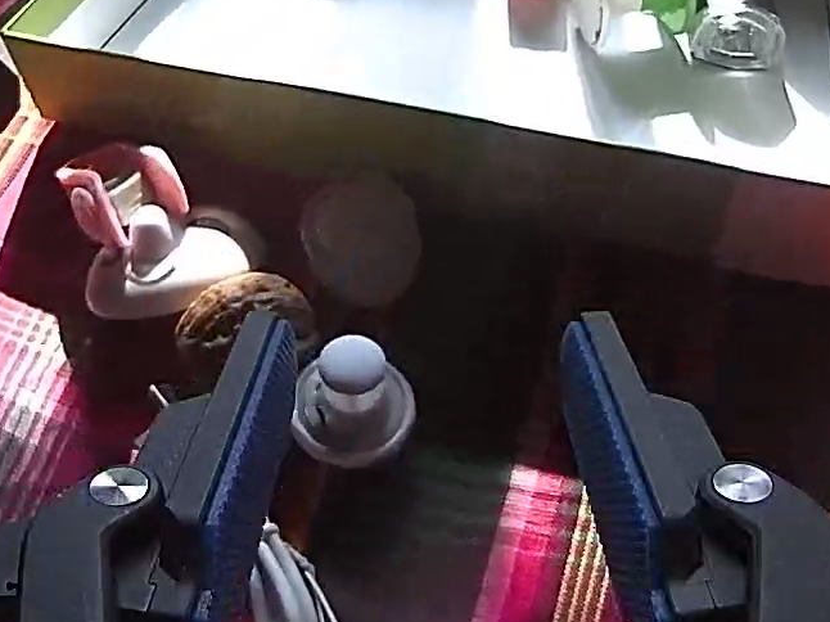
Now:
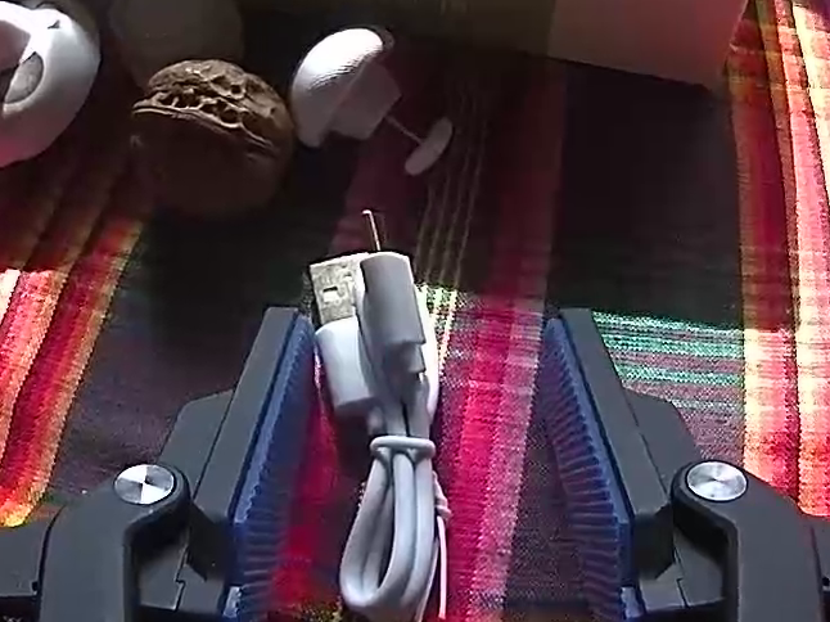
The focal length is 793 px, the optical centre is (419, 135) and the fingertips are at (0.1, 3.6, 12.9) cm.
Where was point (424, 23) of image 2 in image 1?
[585, 230]
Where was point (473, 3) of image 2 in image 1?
[636, 220]
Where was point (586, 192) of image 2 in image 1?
[736, 397]
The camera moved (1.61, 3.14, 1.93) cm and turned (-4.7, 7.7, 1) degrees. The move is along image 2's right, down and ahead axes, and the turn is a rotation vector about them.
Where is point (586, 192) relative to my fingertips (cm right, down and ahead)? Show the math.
Match in image 1: (736, 397)
Lens distortion: too large to triangulate
Estimated depth ≈ 14.7 cm
Right of the camera = (x − centre x) × depth / focal length = (586 − 419) × 14.7 / 793 = 3.1 cm
Down from the camera = (y − centre y) × depth / focal length = (192 − 135) × 14.7 / 793 = 1.1 cm
From the fingertips = (right, down, depth) − fingertips = (3.1, 1.1, 14.7) − (0.1, 3.6, 12.9) = (3.0, -2.5, 1.8) cm
Between the fingers? no
